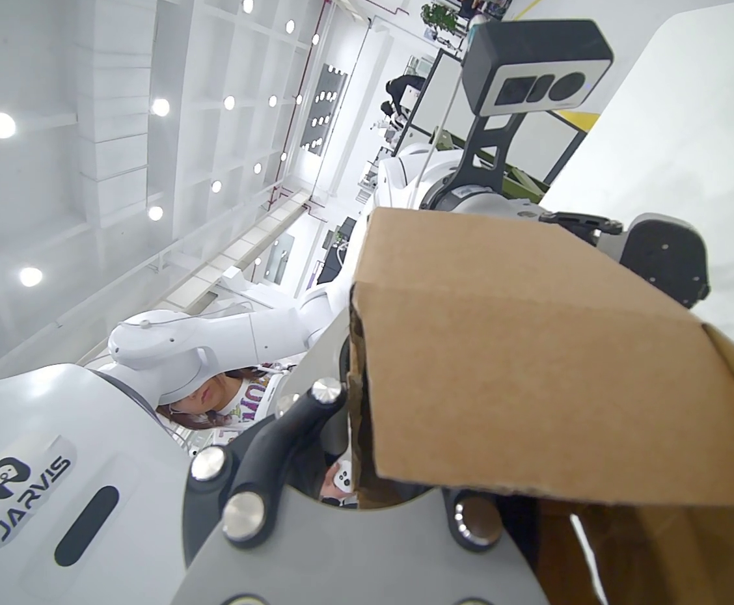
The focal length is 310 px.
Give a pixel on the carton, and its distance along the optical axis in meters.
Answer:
(520, 363), 0.059 meters

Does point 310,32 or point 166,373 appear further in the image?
point 310,32

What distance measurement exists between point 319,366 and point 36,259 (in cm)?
475.2

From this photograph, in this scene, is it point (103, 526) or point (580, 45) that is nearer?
point (580, 45)

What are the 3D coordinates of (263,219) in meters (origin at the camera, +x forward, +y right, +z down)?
(6.295, -2.123, -1.714)

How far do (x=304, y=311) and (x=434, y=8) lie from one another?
18.440 feet

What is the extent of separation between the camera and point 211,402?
802 mm

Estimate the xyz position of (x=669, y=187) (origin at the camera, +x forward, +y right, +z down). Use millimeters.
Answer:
(276, 297, -113)

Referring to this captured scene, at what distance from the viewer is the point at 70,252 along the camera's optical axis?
3.534m

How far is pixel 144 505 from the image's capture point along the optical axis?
0.988 ft

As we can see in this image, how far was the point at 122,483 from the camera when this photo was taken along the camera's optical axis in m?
0.294

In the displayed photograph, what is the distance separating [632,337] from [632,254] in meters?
0.122

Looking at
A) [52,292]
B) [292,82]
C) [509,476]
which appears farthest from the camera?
[292,82]

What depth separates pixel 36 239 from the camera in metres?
3.134

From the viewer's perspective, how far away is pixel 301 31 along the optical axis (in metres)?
5.292

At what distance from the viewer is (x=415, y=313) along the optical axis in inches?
2.56

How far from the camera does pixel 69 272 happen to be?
360.9 centimetres

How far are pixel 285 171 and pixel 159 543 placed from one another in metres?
6.834
